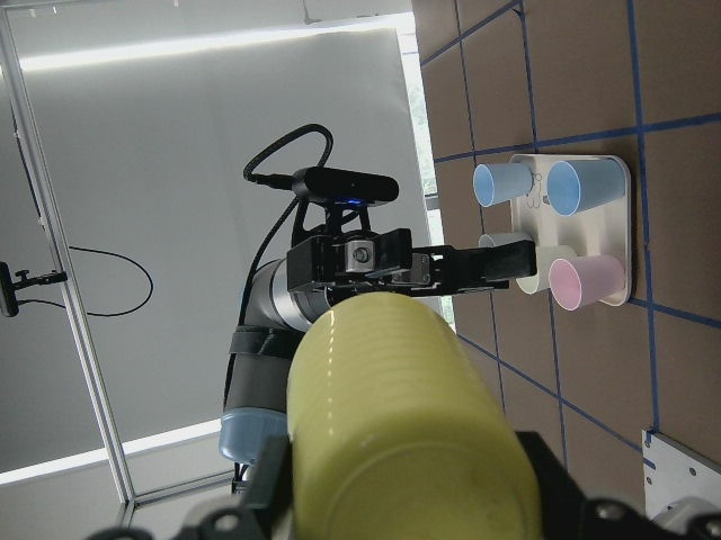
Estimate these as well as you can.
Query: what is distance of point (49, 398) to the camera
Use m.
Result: The depth is 2.21 m.
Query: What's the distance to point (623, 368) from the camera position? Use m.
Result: I'd estimate 0.80 m.
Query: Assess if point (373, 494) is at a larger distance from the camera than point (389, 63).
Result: No
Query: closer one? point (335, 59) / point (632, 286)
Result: Looks like point (632, 286).
